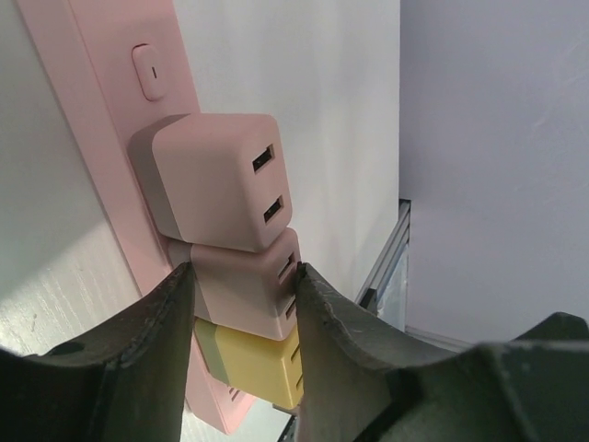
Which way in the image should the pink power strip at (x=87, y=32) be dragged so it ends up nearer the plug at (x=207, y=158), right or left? Right.
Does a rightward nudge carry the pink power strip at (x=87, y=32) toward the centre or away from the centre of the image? Toward the centre.
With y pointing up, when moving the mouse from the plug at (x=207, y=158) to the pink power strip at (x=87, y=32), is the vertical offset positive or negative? Positive.
